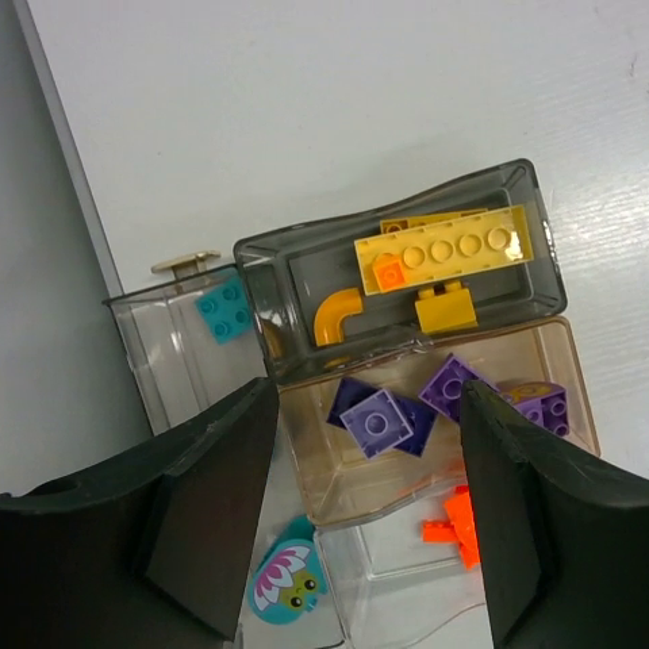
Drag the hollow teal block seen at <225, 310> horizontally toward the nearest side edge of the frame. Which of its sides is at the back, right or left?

right

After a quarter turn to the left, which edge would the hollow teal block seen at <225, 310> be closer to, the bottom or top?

bottom

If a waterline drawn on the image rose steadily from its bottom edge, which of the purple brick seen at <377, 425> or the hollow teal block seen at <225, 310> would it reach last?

the hollow teal block

